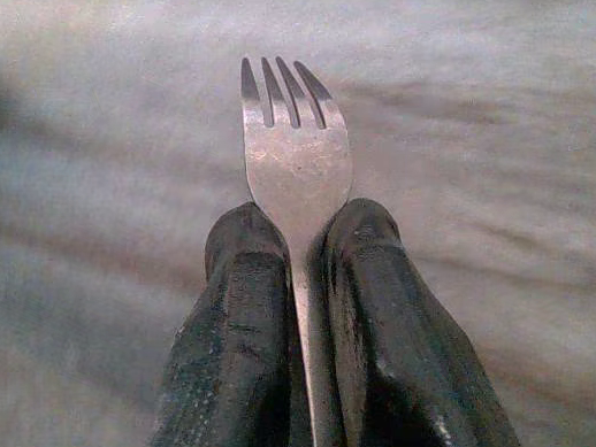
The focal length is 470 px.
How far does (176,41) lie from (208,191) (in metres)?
0.080

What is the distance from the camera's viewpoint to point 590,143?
0.117m

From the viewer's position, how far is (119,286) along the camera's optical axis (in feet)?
0.360

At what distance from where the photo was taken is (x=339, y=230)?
0.299ft

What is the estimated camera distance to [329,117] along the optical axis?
0.423ft

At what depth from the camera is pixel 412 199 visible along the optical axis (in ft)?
0.368

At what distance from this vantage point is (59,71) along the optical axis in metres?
0.169

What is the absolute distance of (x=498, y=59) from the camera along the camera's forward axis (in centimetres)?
13.9

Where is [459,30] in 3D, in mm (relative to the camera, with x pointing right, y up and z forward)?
(52, 63, 149)

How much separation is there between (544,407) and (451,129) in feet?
0.230

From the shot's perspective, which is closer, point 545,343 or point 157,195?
point 545,343

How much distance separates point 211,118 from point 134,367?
0.244ft

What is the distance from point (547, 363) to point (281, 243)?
5.4 cm

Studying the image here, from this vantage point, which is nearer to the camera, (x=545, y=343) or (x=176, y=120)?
(x=545, y=343)

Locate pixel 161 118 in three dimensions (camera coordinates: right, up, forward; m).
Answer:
(-0.043, 0.033, 0.143)

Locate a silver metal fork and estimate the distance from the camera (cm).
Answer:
(295, 155), 12.0 cm

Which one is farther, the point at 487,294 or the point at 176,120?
the point at 176,120

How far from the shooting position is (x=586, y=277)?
9.7 centimetres
